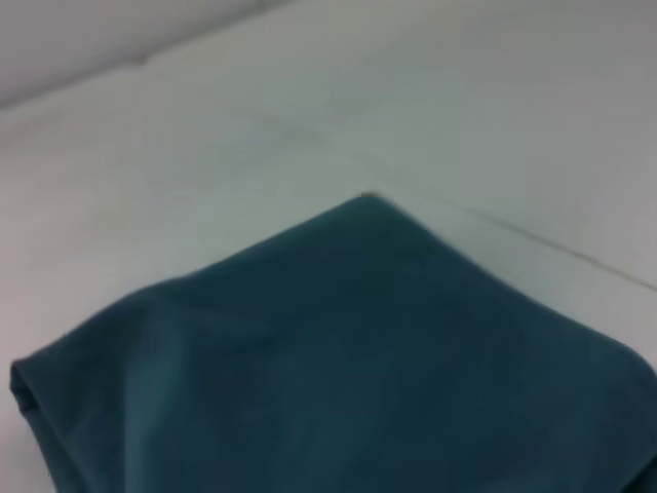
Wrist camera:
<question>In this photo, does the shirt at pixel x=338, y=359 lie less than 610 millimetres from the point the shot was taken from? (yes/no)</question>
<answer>yes</answer>
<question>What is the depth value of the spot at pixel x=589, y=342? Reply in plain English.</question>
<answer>Around 341 millimetres.</answer>
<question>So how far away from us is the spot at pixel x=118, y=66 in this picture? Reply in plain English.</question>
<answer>The camera is 810 millimetres from the spot at pixel x=118, y=66.</answer>
